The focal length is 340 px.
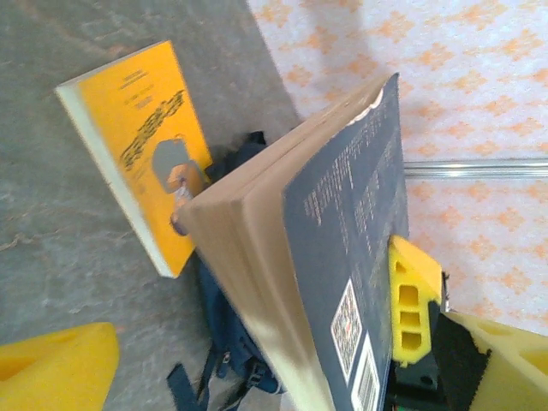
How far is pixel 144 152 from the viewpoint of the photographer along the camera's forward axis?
1.042ft

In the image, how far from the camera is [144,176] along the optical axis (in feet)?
1.043

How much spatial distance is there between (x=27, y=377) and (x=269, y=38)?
2.113 feet

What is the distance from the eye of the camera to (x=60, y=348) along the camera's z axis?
0.074m

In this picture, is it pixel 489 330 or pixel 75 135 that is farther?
pixel 75 135

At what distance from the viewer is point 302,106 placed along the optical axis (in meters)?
0.764

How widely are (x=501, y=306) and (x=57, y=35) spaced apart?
851 millimetres

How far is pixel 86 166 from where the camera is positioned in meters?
0.281

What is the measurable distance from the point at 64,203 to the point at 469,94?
698mm

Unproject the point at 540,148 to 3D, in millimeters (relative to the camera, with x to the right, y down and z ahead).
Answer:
(599, -128, 737)

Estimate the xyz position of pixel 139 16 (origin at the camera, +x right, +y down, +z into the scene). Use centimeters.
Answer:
(-12.9, -18.7, 32.9)

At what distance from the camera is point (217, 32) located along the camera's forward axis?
460mm

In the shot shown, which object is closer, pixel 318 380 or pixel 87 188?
pixel 318 380

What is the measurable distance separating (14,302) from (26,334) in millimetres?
26

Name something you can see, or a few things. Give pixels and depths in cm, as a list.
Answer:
- yellow book (141, 137): 31.3 cm

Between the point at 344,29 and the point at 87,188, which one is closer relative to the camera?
the point at 87,188

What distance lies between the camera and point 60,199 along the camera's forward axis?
0.261 meters

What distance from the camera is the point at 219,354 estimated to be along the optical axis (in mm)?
470
